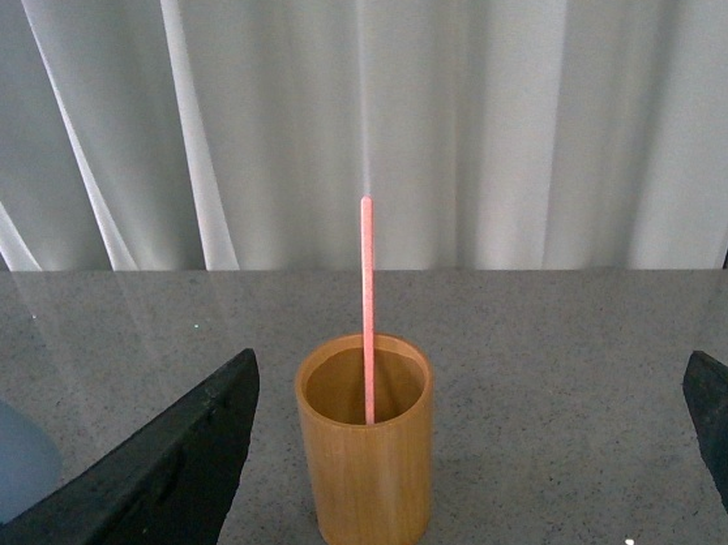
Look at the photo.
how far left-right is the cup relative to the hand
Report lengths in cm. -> 3.5 left
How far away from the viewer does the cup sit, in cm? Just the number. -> 29.3
